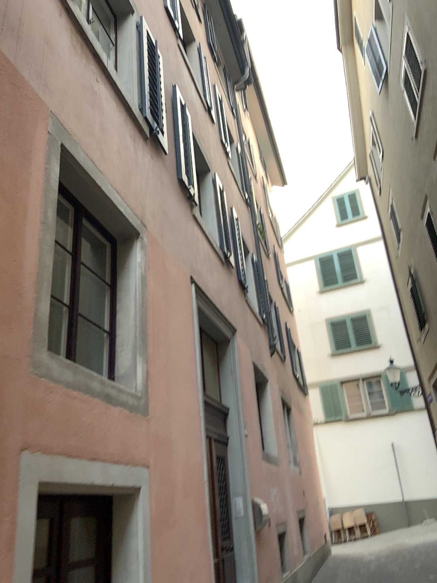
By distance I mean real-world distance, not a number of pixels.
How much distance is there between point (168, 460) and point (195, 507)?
2.01ft

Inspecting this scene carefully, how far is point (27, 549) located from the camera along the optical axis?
191cm

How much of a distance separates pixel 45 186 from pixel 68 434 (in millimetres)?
1244

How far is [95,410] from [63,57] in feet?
6.97

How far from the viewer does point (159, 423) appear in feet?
11.3

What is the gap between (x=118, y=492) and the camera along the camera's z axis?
107 inches

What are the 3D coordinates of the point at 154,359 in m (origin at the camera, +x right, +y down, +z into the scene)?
(-0.47, 0.51, 3.56)

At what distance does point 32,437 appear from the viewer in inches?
80.4

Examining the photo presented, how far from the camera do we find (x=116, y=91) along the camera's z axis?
12.6ft

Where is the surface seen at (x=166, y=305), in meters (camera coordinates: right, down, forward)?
(-0.44, 0.12, 4.00)

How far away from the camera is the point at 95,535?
8.85 feet

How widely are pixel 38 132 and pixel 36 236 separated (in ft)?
1.98

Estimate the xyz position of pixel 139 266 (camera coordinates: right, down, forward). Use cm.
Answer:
(-61, -18, 368)

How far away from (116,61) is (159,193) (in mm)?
1286

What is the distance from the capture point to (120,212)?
347 cm

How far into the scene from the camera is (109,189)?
325 centimetres

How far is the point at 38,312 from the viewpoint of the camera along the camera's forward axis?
2244 millimetres

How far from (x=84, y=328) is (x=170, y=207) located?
1.63m
